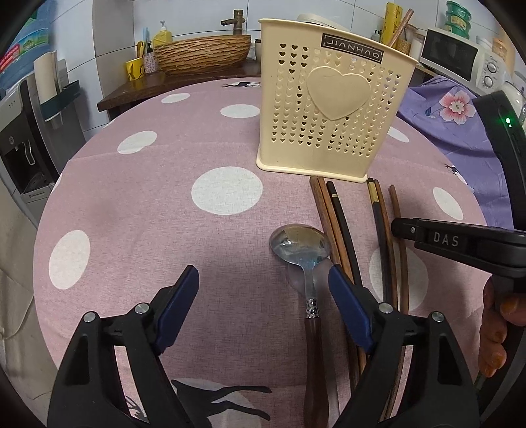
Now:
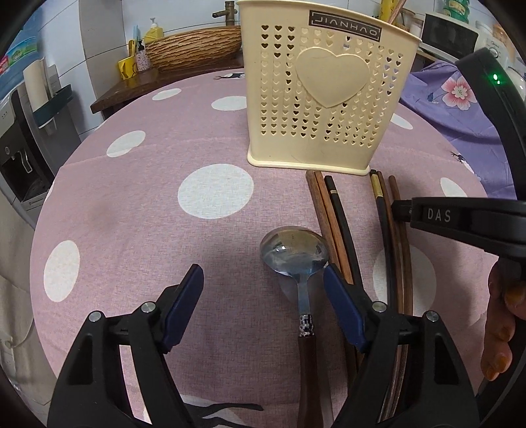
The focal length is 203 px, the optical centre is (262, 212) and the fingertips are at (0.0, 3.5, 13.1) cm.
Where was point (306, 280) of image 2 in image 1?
[311, 269]
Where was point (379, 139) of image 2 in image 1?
[376, 150]
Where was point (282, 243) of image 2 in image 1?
[288, 239]
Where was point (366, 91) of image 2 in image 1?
[367, 107]
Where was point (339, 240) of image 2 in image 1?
[339, 238]
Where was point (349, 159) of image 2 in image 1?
[349, 168]
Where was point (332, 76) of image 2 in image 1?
[338, 93]
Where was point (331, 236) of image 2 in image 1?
[332, 234]
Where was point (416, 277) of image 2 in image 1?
[410, 275]
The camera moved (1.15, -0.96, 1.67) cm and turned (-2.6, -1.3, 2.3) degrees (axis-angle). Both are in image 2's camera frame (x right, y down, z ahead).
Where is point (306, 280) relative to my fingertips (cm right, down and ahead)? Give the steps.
Same point in image 1: (311, 269)
Lens distortion: small
With the camera's turn undone = (311, 269) rotated by (2.6, 1.3, -2.3) degrees = (317, 257)
Shift in y = 257 - 280 = -23 px
Pixels from centre = 257 - 212 = 45 px
Depth = (focal length * move down - pixels from centre * move ahead) / shift = (203 * (-0.96) - 45 * 1.67) / (-23) = (-194.88 - 75.15) / (-23) = -270.03 / (-23) = 11.7 cm
Right of the camera ≈ 2.7 cm
Down from the camera ≈ 4.1 cm
Offset = (right, down, depth) - fingertips = (2.7, 4.1, 11.7) - (0.0, 3.5, 13.1) = (2.7, 0.6, -1.4) cm
Would closing now pinch that exact spot? maybe
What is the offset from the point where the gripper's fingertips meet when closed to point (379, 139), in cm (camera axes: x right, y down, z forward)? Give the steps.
Same point in image 1: (376, 150)
Lens distortion: too large to triangulate
Depth by eye ≈ 16.1 cm
Right of the camera ≈ 11.1 cm
Down from the camera ≈ -6.9 cm
Offset = (right, down, depth) - fingertips = (11.1, -6.9, 16.1) - (0.0, 3.5, 13.1) = (11.1, -10.4, 3.0) cm
Would closing now pinch that exact spot? no
